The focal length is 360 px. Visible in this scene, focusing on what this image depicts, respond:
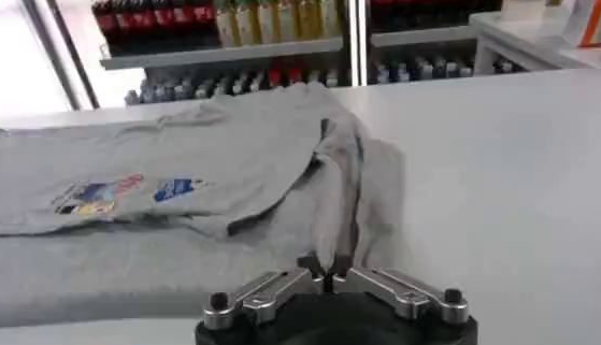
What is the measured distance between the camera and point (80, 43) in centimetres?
198.3

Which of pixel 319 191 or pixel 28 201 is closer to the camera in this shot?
pixel 319 191

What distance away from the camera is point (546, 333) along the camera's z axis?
7.03 inches

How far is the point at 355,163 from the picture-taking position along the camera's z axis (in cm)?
31.7

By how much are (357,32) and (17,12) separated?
1901 millimetres

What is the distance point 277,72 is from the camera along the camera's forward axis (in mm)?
1357

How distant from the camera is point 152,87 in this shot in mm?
1496

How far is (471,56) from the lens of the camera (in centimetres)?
135.3

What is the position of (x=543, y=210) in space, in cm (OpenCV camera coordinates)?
(18.6, 2.9, 26.2)

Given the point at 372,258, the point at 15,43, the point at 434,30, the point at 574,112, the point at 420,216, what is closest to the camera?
the point at 372,258

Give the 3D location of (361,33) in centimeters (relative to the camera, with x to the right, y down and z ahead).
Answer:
(19.0, -42.6, 110.5)

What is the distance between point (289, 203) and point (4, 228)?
24.2cm

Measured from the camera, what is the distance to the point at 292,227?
10.27 inches

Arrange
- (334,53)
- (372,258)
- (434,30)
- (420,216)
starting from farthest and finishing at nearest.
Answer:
(334,53)
(434,30)
(420,216)
(372,258)

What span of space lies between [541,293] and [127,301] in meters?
0.256

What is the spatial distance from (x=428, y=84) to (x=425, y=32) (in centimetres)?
74.4

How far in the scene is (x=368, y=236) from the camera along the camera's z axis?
24.6 centimetres

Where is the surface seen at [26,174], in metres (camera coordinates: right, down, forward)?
(-0.306, 0.003, 0.408)

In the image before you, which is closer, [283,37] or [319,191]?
[319,191]

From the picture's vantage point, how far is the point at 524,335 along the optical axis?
0.179 metres

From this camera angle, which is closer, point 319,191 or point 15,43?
point 319,191

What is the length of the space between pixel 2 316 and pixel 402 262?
0.264m

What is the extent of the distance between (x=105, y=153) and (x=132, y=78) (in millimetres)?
1827
